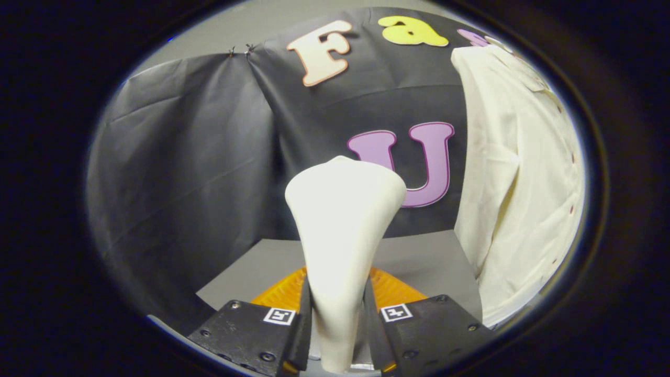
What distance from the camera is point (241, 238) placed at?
20.36 inches

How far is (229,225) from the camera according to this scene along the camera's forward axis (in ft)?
1.621

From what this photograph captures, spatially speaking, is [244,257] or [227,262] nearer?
[244,257]

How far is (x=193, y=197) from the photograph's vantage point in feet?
1.399

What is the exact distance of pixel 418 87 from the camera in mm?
365

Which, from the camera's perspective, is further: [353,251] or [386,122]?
[386,122]

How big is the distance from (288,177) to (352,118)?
31.2 centimetres

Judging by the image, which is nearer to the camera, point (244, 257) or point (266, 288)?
point (266, 288)

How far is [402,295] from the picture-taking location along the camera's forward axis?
0.080 meters

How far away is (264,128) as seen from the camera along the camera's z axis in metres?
0.504

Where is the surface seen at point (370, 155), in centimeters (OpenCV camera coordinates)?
(10.1, -14.4, 52.6)

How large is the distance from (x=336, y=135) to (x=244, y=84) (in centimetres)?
46.7

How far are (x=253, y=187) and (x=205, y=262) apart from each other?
1.291 feet

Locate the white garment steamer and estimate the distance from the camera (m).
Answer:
[340, 230], 0.103 m

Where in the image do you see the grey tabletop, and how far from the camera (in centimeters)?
[419,256], 27.3 centimeters

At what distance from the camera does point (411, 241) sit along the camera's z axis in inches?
12.86

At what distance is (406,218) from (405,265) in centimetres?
36.6

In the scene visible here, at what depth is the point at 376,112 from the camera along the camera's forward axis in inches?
17.64

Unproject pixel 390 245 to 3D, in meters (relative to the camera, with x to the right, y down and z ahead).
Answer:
(0.109, 0.120, 0.335)

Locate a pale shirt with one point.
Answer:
(518, 183)
